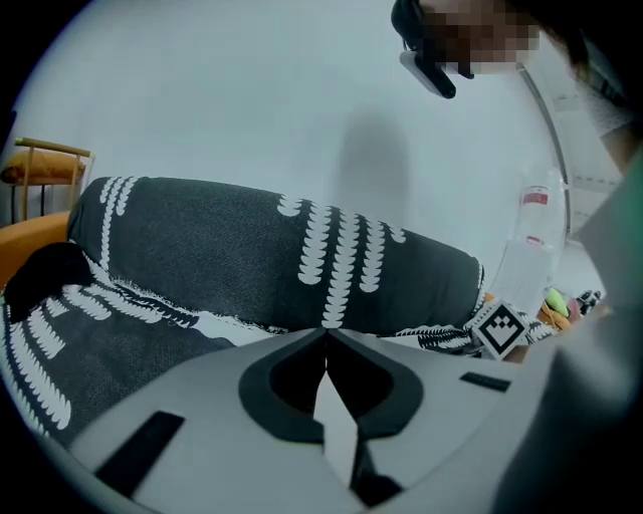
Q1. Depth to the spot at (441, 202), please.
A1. Approximately 38.7 cm

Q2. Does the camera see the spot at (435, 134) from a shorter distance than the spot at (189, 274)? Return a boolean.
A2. False

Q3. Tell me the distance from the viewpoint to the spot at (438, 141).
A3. Approximately 34.7 cm

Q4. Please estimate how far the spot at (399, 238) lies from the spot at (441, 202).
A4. Approximately 23.6 cm

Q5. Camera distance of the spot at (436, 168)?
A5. Approximately 36.3 cm

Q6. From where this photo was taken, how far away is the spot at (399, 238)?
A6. Approximately 33.0 cm

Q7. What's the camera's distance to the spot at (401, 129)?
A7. Approximately 32.7 cm

